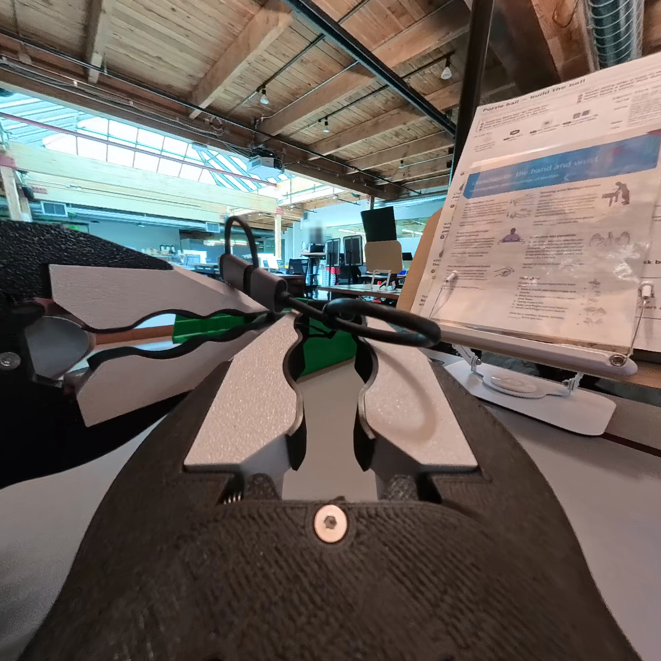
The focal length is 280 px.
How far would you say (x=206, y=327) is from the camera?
1.691 feet

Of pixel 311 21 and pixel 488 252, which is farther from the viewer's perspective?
pixel 311 21

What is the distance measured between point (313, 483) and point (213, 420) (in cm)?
19.8

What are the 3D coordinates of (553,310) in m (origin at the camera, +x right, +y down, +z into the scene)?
(0.261, -0.024, 0.324)

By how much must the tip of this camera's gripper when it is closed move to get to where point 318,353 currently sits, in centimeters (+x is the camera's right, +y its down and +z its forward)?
(-2.1, 5.5, 32.6)

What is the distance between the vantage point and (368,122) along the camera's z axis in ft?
16.320

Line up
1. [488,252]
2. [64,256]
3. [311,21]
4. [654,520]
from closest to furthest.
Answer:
[64,256] → [654,520] → [488,252] → [311,21]

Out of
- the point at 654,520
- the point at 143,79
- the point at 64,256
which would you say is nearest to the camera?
the point at 64,256

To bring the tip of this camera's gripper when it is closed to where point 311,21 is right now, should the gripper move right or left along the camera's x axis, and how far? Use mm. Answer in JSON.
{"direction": "left", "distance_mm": 165}

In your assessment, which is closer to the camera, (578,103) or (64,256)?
(64,256)

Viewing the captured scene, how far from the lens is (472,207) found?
0.436 metres

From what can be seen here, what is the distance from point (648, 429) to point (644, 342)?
15.8cm

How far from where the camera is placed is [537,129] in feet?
1.402

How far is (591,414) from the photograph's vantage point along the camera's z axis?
0.367 m

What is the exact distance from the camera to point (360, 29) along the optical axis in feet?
10.030

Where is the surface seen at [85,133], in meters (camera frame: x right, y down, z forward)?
(-4.034, -3.251, 4.574)

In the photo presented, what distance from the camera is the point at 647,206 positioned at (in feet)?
1.009

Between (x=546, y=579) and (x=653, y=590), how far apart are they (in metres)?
0.233

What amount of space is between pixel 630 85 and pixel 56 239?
0.646 m

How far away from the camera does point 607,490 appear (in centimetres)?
24.4

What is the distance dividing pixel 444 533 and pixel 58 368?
16.0cm

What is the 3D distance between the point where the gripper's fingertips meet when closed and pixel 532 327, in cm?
29.6

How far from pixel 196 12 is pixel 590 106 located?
14.071 feet

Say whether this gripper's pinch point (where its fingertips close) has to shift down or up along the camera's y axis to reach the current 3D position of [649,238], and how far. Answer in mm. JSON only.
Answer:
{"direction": "up", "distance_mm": 84}

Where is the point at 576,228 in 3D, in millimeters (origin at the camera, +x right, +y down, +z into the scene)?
(303, -126, 342)

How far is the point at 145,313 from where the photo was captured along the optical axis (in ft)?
0.391

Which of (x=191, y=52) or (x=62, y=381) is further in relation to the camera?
(x=191, y=52)
